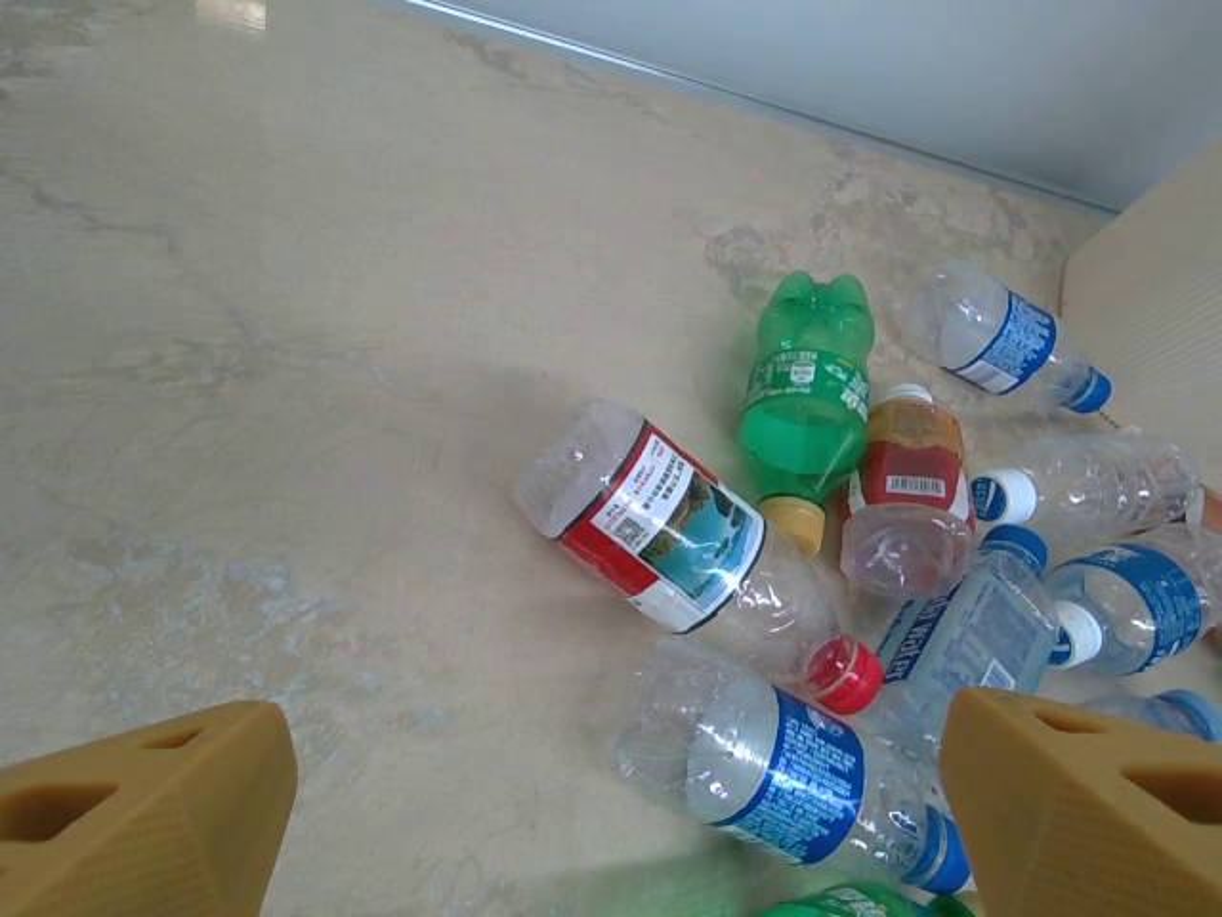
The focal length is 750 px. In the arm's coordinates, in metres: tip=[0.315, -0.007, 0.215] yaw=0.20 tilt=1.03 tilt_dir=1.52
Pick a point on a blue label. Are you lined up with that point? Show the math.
Blue label: pixel (804, 807)
Going straight down, the gripper lands at: (385, 823)
Gap right in the image ≈ 0.136 m
Gap up in the image ≈ 0.006 m
Image right, in the arm's axes = (cos(yaw), sin(yaw)) = (cos(0.20), sin(0.20)) = (0.980, 0.199)
Image up, in the arm's axes = (-sin(yaw), cos(yaw)) = (-0.199, 0.980)
Move = gap right * image right + gap up * image up = 0.136 * (0.980, 0.199) + 0.006 * (-0.199, 0.980) = (0.132, 0.033) m
New position = tip + move = (0.315, -0.007) + (0.132, 0.033) = (0.447, 0.026) m
Length of the move = sqrt(0.132^2 + 0.033^2) = 0.136 m
Lined up (within 0.02 m)? 0.136 >= 0.02, so no
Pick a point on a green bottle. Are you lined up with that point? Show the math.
Green bottle: pixel (808, 392)
Going straight down, the gripper lands at: (385, 823)
Gap right in the image ≈ 0.159 m
Gap up in the image ≈ 0.183 m
Image right, in the arm's axes = (cos(yaw), sin(yaw)) = (cos(0.20), sin(0.20)) = (0.980, 0.199)
Image up, in the arm's axes = (-sin(yaw), cos(yaw)) = (-0.199, 0.980)
Move = gap right * image right + gap up * image up = 0.159 * (0.980, 0.199) + 0.183 * (-0.199, 0.980) = (0.119, 0.211) m
New position = tip + move = (0.315, -0.007) + (0.119, 0.211) = (0.434, 0.204) m
Length of the move = sqrt(0.119^2 + 0.211^2) = 0.242 m
Lined up (within 0.02 m)? 0.242 >= 0.02, so no
